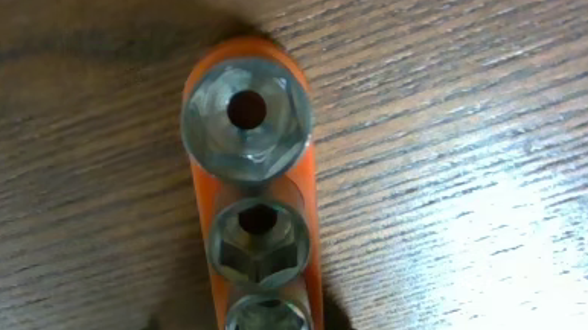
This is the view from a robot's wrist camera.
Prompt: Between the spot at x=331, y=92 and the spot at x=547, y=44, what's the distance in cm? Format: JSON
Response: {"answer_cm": 3.5}

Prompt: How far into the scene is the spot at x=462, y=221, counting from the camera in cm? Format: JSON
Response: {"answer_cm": 9.1}

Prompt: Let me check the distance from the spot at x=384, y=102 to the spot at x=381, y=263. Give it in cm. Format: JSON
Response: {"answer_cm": 3.0}

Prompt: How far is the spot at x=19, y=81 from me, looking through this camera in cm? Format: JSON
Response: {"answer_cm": 7.6}

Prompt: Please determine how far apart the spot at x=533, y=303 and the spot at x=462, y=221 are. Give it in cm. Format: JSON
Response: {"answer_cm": 2.3}

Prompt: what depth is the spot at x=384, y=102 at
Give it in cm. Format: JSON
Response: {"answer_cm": 8.3}

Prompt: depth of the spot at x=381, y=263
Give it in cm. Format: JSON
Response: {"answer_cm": 9.3}

